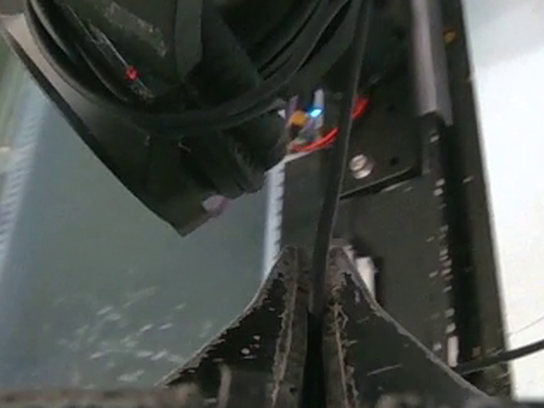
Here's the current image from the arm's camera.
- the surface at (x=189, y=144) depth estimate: 0.159 meters
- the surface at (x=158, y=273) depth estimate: 0.562 meters
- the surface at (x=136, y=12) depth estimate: 0.120 meters
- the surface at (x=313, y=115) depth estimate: 0.504 meters
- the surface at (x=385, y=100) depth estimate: 0.466 meters
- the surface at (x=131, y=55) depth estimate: 0.133 meters
